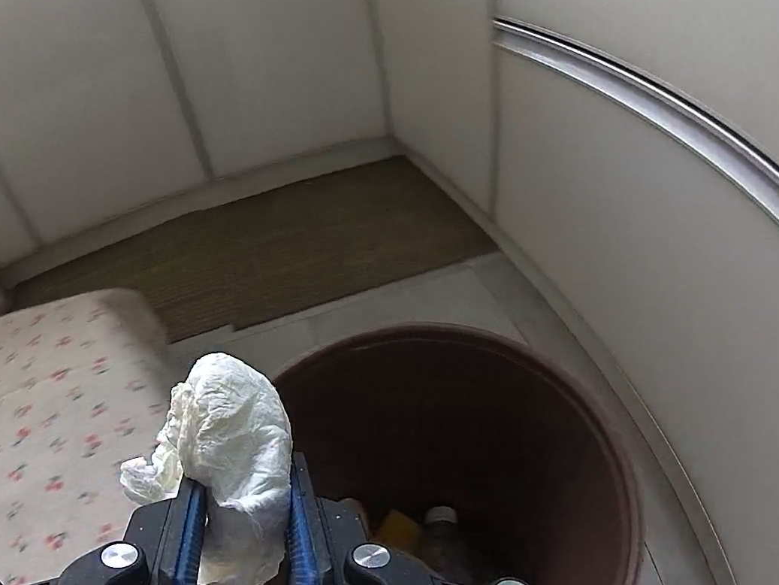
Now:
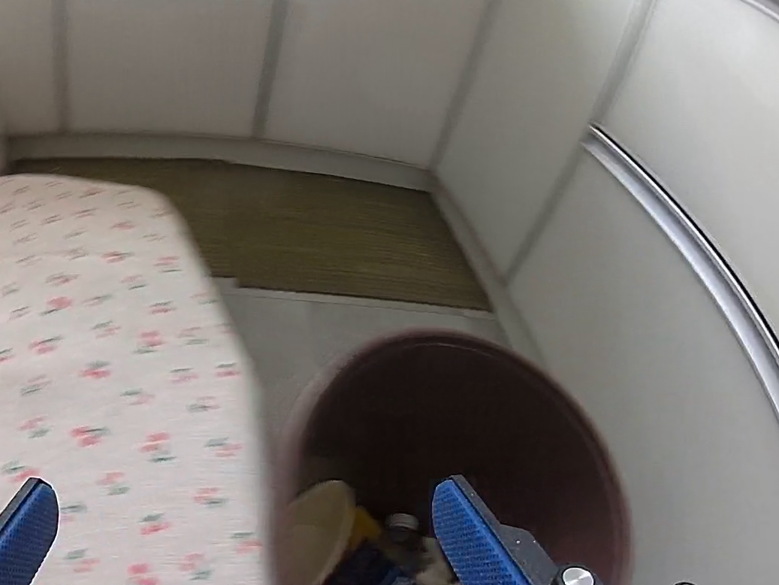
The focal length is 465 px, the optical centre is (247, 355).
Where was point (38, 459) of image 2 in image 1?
[25, 568]
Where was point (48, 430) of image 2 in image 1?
[29, 543]
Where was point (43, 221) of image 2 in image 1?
[5, 361]
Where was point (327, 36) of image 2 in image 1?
[224, 58]
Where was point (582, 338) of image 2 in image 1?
[580, 247]
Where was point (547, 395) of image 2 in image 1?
[497, 356]
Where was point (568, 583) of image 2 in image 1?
on the gripper
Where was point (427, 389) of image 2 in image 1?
[368, 396]
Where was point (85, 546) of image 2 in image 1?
out of view
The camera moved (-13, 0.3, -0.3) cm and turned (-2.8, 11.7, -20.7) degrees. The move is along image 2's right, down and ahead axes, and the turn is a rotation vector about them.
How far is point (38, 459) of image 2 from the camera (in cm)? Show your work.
Match in image 1: (25, 568)
Lens distortion: too large to triangulate
Depth by eye ≈ 24.3 cm
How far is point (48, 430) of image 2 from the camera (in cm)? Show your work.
Match in image 1: (29, 543)
Lens distortion: too large to triangulate
Depth by eye ≈ 25.5 cm
